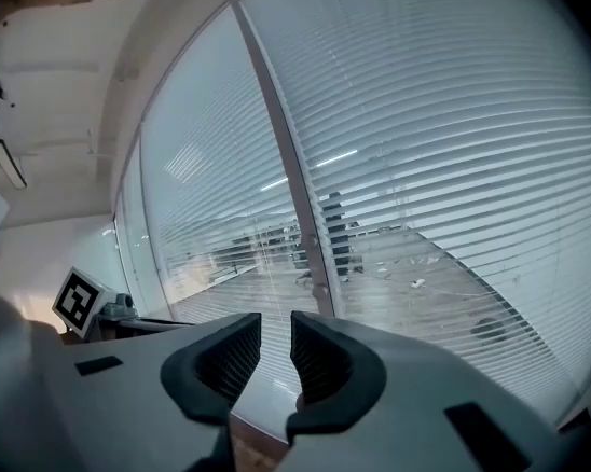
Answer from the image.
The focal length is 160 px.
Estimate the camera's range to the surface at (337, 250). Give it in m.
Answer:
0.331 m
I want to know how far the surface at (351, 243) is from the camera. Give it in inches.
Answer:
12.5 in
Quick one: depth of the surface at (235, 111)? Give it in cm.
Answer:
38.6 cm
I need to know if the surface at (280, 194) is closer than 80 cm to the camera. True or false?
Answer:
true
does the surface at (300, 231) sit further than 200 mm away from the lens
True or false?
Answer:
true
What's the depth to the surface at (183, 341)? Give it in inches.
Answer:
2.3 in
